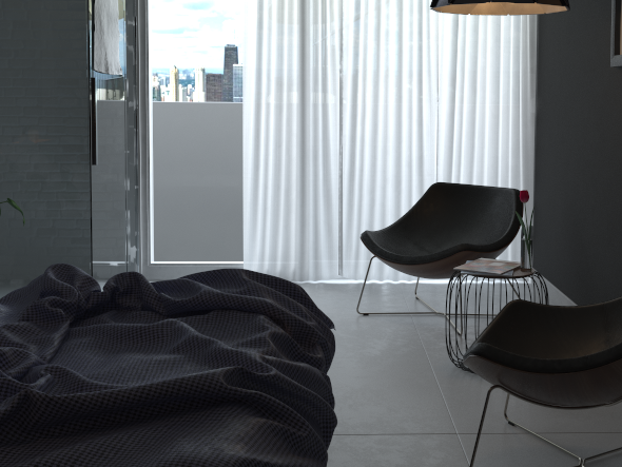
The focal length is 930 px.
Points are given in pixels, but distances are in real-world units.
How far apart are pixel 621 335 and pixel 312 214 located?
9.77 ft

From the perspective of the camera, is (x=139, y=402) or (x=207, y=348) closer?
(x=139, y=402)

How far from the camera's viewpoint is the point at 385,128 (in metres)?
5.80

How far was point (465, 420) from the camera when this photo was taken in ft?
11.4

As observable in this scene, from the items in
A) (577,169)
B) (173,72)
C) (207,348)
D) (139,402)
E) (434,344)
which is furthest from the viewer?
(173,72)

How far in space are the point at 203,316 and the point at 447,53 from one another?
361cm

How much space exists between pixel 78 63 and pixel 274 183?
1.61 metres

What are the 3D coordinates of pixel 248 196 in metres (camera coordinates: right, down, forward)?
(-0.39, -0.24, 5.91)

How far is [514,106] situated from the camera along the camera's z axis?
5774 mm

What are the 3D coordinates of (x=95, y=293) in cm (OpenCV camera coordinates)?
(-63, 17, 281)

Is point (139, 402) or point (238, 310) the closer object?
point (139, 402)

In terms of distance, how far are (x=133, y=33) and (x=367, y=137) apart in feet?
5.18

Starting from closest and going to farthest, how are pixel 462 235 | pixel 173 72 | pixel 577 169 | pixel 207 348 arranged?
pixel 207 348 < pixel 577 169 < pixel 462 235 < pixel 173 72

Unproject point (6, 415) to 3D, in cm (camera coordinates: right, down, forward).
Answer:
(-61, 36, 193)

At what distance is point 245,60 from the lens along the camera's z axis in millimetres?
5758

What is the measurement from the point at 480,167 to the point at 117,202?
2.23 m

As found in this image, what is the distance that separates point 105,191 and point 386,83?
185cm

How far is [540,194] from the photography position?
5.70 meters

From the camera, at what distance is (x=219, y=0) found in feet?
19.2

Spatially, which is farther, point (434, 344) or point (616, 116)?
point (434, 344)

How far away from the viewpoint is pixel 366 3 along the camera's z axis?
569 centimetres

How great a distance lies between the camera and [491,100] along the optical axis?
579cm

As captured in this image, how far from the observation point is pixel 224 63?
19.3 feet
